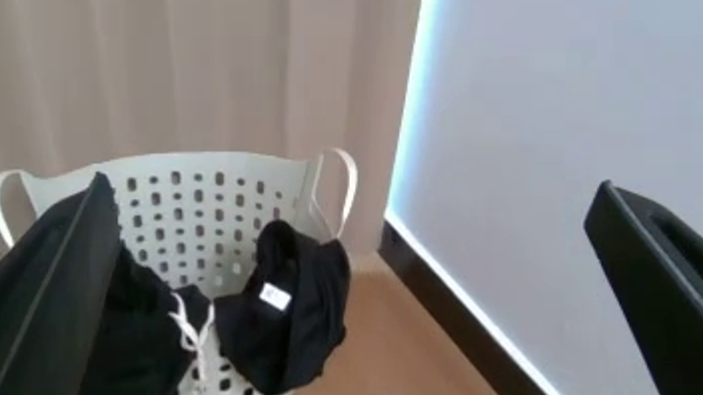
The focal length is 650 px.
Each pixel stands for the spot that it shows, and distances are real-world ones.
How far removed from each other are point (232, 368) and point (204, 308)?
11.8 centimetres

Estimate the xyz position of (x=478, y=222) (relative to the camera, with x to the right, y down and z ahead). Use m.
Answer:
(0.200, 0.041, 1.043)

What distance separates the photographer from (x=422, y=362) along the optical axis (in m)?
1.107

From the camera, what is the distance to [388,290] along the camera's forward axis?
1.251 metres

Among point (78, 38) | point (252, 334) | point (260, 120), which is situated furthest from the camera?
point (260, 120)

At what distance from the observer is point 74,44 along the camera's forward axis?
2.747 feet

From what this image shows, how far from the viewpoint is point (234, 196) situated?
1027 millimetres

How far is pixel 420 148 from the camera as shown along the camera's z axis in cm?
115.1

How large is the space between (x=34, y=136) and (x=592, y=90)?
0.724 meters

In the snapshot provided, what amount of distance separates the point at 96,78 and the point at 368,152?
488 mm

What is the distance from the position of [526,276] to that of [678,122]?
1.103 feet

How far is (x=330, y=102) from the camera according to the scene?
3.567ft

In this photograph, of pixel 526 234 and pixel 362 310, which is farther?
pixel 362 310

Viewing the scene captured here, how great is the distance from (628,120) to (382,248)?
25.02 inches

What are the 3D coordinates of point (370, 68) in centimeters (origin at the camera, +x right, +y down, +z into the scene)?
(3.0, -20.9, 108.0)

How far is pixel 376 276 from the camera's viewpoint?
4.207ft

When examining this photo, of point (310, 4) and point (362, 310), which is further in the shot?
point (362, 310)

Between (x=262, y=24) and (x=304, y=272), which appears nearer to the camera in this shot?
(x=304, y=272)

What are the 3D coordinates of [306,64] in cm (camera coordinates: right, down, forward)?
(-7.1, -20.5, 101.9)

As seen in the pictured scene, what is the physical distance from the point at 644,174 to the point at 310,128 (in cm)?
53.1

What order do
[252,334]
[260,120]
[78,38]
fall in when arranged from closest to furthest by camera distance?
[252,334], [78,38], [260,120]

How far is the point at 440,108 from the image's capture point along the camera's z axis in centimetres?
107.6

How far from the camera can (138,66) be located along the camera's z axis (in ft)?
2.947
